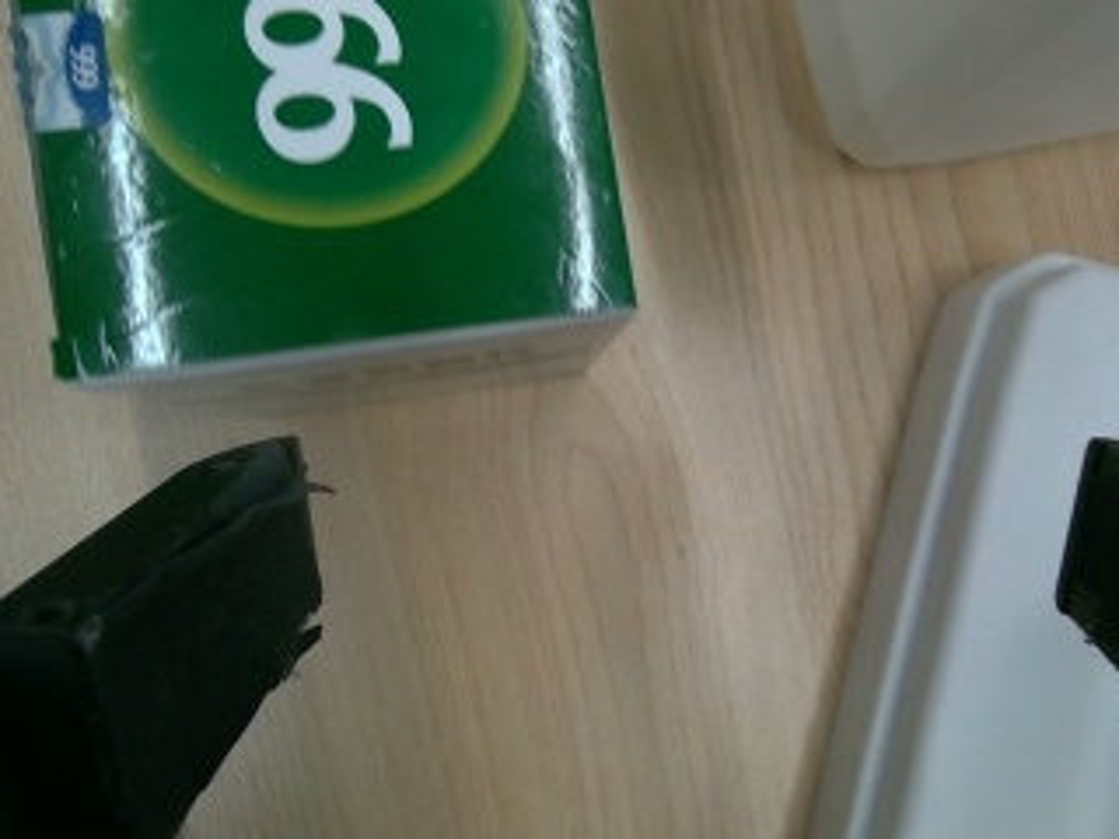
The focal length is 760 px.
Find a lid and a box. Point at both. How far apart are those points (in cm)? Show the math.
Lid: at (1001, 613), depth ≈ 16.5 cm
Box: at (323, 173), depth ≈ 10.0 cm
Gap across the image ≈ 14.3 cm
Depth gap = 16.5 - 10.0 = 6.5 cm
Total distance = sqrt(gap across the image^2 + depth gap^2) = sqrt(14.3^2 + 6.5^2) = 15.7 cm
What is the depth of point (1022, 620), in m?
0.166
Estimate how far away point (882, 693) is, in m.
0.174
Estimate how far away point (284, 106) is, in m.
0.100
